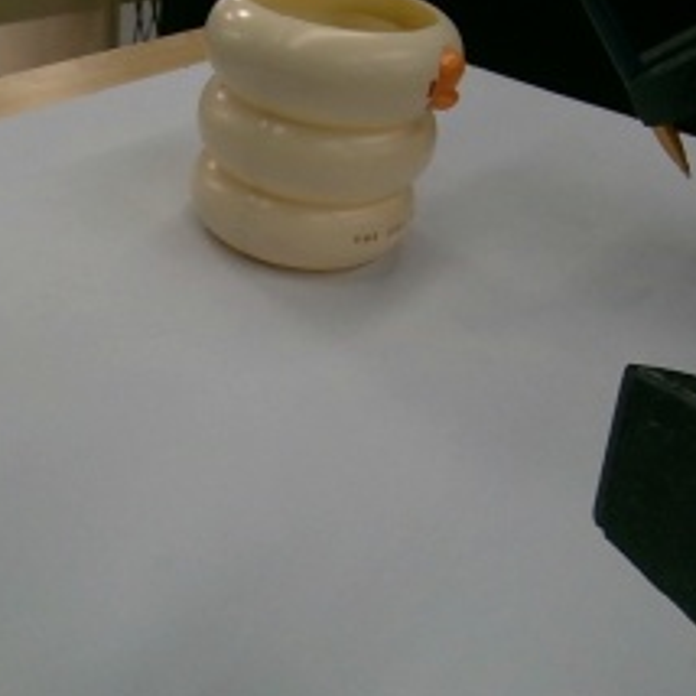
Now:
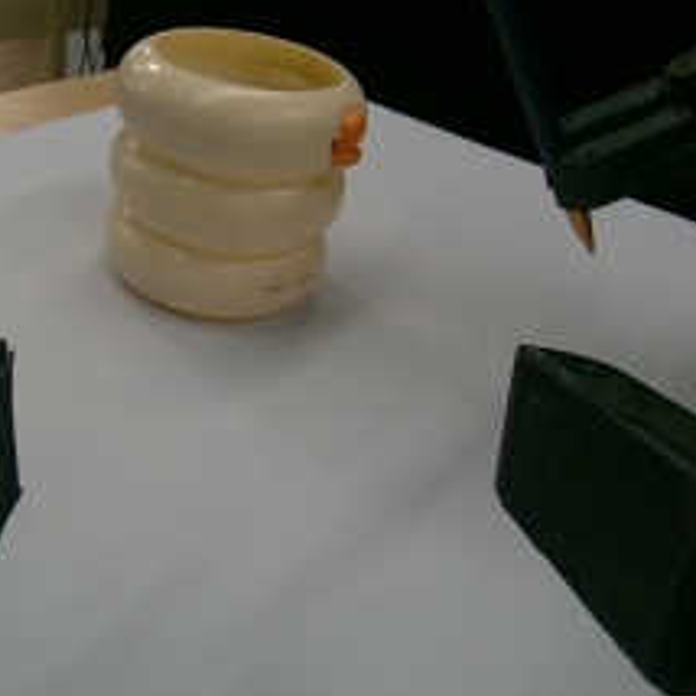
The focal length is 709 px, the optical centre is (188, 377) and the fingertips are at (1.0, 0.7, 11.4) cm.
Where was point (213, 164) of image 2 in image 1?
[306, 109]
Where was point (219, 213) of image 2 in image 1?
[310, 160]
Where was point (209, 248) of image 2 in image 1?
[299, 197]
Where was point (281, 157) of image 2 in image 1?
[375, 100]
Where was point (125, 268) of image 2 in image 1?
[212, 220]
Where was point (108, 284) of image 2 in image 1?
[194, 237]
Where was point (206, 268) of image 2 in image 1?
[296, 217]
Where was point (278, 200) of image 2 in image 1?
[370, 146]
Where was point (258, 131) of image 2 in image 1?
[353, 73]
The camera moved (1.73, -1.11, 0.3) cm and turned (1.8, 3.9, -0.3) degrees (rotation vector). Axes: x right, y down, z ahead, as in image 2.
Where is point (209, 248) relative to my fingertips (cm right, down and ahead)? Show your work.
In image 1: (299, 197)
Lens distortion: small
With the camera's turn undone = (299, 197) rotated by (-1.8, -3.9, 0.3) degrees = (250, 222)
Disparity in x = 250 - 209 = 41 px
Pixels from centre = 250 - 188 = 62 px
Depth = (focal length × move right - pixels from centre × move ahead) / disparity = (709 × 1.73 - 62 × 0.3) / 41 = (1226.57 - 18.6) / 41 = 1207.97 / 41 = 29.5 cm
Right of the camera = (x - centre x) × depth / focal length = (209 - 188) × 29.5 / 709 = 0.9 cm
Down from the camera = (y - centre y) × depth / focal length = (248 - 377) × 29.5 / 709 = -5.4 cm
From the fingertips = (right, down, depth) - fingertips = (0.9, -5.4, 29.5) - (1.0, 0.7, 11.4) = (-0.1, -6.1, 18.1) cm
Between the fingers? no
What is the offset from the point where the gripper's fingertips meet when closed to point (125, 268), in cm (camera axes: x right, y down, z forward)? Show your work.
In image 1: (212, 220)
Lens distortion: small
With the camera's turn undone = (212, 220) rotated by (-1.8, -3.9, 0.3) degrees = (164, 243)
Disparity in x = 164 - 125 = 39 px
Pixels from centre = 164 - 188 = -24 px
Depth = (focal length × move right - pixels from centre × move ahead) / disparity = (709 × 1.73 - (-24) × 0.3) / 39 = (1226.57 - (-7.2)) / 39 = 1233.77 / 39 = 31.6 cm
Right of the camera = (x - centre x) × depth / focal length = (125 - 188) × 31.6 / 709 = -2.8 cm
Down from the camera = (y - centre y) × depth / focal length = (268 - 377) × 31.6 / 709 = -4.9 cm
From the fingertips = (right, down, depth) - fingertips = (-2.8, -4.9, 31.6) - (1.0, 0.7, 11.4) = (-3.8, -5.6, 20.2) cm
Between the fingers? no
